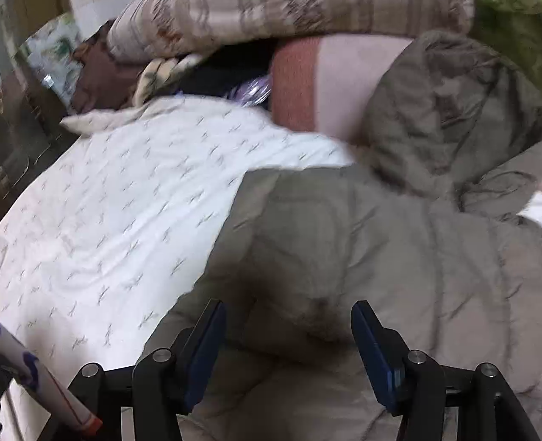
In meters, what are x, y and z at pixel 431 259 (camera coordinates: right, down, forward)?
(0.119, 0.028, 0.167)

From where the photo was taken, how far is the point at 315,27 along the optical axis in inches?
13.85

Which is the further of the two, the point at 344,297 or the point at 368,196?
the point at 368,196

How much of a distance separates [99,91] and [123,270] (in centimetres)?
48.4

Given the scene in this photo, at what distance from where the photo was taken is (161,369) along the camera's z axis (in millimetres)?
65

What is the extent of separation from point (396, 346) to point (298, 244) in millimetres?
125

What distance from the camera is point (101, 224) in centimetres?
33.9

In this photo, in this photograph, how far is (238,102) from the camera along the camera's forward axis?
19.63 inches

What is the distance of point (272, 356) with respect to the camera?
17.7cm

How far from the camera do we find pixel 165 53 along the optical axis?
18.26 inches

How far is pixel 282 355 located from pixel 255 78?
0.519m

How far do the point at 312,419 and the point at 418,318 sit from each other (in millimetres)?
102

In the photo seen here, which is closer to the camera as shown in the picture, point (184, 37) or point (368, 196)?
point (368, 196)

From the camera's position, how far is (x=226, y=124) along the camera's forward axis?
1.488ft

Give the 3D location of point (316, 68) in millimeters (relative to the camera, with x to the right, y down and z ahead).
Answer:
(72, -257, 381)

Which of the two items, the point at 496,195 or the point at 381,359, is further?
the point at 496,195

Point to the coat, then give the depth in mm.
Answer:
(377, 240), 186 mm

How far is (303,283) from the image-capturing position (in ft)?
0.584
